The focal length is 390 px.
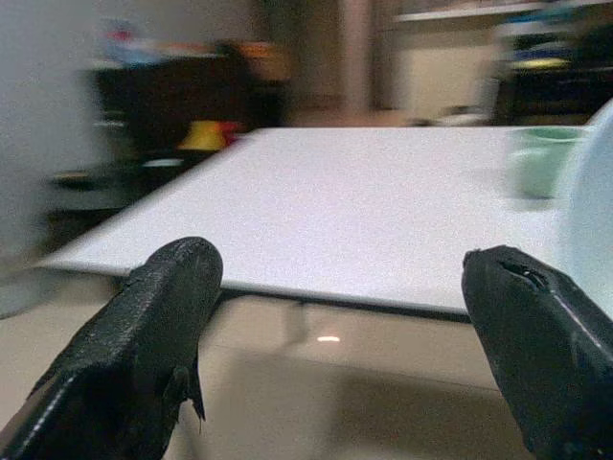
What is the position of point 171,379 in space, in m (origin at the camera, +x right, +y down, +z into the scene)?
(-0.025, 0.027, 0.070)

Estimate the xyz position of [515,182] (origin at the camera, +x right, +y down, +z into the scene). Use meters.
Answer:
(0.280, -0.066, 0.533)

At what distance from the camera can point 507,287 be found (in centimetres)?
8.0

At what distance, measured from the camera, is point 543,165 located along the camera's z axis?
50.9 centimetres

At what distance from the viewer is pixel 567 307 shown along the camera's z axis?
2.62 inches

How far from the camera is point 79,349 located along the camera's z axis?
0.059 meters

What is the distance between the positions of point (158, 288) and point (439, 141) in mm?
864

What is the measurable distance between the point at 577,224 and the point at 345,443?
895 millimetres

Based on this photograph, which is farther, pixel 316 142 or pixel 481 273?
pixel 316 142

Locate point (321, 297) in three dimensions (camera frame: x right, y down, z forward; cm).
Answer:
(1.0, 6.3, 37.2)

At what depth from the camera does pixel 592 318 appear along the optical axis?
6.4cm

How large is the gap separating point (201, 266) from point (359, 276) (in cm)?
32.4

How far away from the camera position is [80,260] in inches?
18.45

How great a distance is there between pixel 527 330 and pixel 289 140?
2.906ft

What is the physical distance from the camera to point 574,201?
0.154 meters

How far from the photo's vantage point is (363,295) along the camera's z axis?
370 mm

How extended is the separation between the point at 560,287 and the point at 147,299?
0.242ft

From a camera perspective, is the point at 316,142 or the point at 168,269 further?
the point at 316,142

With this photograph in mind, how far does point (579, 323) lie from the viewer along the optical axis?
64 millimetres

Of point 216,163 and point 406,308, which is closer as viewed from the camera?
point 406,308

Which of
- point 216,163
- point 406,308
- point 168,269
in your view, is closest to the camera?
point 168,269

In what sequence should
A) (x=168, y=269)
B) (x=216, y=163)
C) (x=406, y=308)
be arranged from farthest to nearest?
1. (x=216, y=163)
2. (x=406, y=308)
3. (x=168, y=269)

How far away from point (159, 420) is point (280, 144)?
864mm
